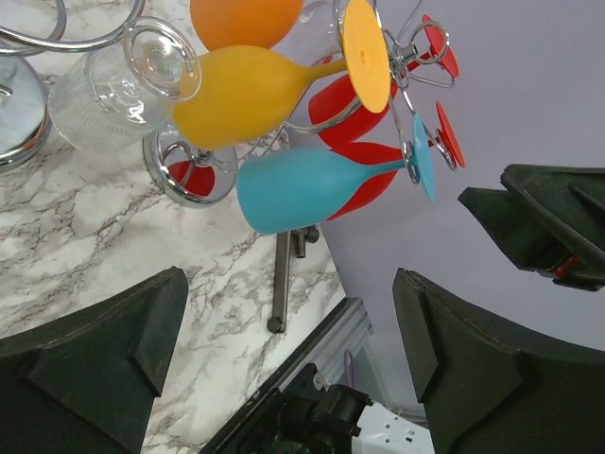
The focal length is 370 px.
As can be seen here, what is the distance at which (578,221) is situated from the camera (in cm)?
20.9

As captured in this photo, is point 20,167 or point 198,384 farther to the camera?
point 198,384

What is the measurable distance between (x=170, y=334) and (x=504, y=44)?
23.01 inches

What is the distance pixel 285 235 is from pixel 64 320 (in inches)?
21.68

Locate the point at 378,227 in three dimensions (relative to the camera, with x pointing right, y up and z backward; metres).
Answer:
(0.142, 0.008, -0.723)

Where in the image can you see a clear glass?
[113,95]

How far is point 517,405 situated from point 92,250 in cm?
44.6

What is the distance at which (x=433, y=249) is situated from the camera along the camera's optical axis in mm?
675

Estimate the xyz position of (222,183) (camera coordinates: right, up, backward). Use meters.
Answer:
(-0.124, 0.071, -0.552)

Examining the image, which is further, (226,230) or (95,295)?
(226,230)

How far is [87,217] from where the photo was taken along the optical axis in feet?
1.36

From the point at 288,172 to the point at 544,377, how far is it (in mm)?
291

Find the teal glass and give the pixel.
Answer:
(293,189)

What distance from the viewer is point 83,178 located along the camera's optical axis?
1.375ft

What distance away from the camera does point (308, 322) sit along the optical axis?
68.1cm

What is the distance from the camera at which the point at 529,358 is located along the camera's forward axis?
6.3 centimetres

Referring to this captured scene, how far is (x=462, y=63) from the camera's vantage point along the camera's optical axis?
1.817ft

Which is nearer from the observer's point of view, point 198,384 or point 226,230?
point 198,384

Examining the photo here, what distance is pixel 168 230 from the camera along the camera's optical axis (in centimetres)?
49.1
